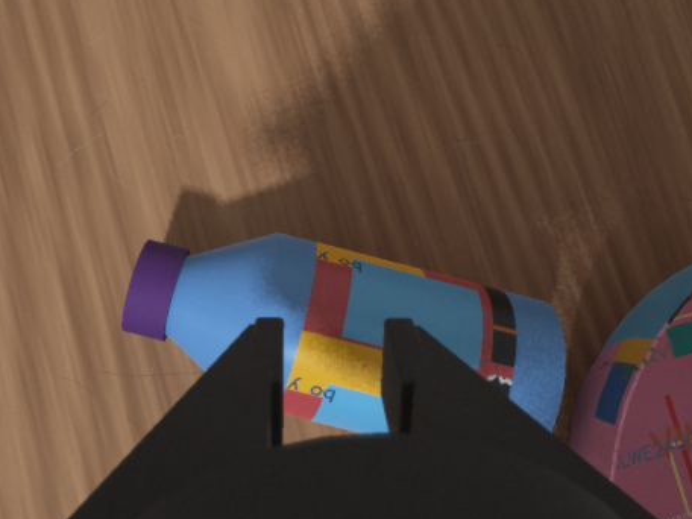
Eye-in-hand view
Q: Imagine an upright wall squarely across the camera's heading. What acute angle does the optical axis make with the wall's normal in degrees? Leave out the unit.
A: 81
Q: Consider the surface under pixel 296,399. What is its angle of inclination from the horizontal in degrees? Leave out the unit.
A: 48
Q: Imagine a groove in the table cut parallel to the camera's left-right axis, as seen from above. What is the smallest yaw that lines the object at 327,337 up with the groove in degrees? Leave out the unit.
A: 14
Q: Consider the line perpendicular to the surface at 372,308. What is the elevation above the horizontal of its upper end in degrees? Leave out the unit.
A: 67
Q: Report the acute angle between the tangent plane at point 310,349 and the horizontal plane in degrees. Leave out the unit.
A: 11
